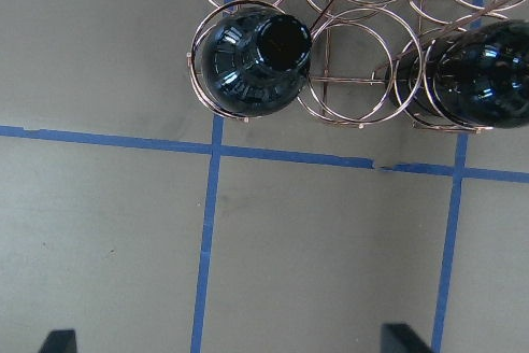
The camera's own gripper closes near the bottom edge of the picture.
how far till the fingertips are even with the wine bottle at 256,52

3.2 in

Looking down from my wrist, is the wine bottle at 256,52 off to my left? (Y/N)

N

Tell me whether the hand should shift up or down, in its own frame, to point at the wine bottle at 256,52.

up

